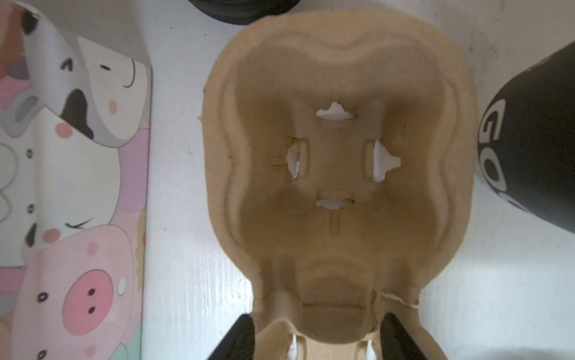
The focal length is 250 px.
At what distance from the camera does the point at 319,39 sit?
9.4 cm

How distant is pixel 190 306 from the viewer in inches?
6.39

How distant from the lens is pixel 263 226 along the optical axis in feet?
0.391

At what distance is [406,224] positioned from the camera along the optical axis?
112 millimetres

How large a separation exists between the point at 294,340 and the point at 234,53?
5.86 inches

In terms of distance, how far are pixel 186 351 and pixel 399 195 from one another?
0.157 meters

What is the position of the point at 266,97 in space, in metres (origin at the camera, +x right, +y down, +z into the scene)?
(-0.008, -0.034, 0.114)

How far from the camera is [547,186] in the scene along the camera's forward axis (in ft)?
0.244

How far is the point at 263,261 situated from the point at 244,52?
79mm

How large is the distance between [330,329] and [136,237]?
121 mm

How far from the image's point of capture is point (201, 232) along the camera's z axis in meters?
0.157

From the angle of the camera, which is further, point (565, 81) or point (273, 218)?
point (273, 218)

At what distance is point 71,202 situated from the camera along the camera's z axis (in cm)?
12.4

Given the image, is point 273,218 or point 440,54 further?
point 273,218

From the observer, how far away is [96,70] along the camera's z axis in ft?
0.409

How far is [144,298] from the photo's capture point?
0.167 m

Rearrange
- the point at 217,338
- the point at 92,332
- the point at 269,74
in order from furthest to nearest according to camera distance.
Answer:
1. the point at 217,338
2. the point at 92,332
3. the point at 269,74

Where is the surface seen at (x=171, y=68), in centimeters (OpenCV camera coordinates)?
(-6.4, -5.8, 15.1)

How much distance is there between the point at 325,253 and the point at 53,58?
12.6 cm

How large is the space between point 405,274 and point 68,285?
0.149 metres

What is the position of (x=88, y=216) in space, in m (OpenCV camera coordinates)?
(-0.093, 0.016, 0.132)

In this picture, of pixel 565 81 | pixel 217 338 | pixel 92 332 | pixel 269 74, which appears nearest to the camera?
pixel 565 81

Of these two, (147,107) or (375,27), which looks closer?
(375,27)
